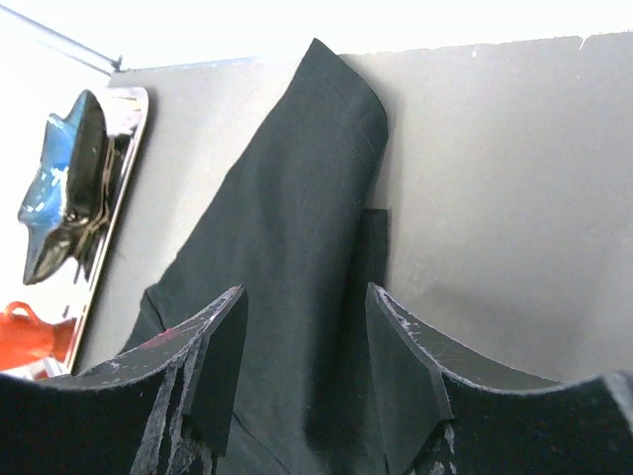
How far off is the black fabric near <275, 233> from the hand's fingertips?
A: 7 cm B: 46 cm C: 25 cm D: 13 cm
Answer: A: 7 cm
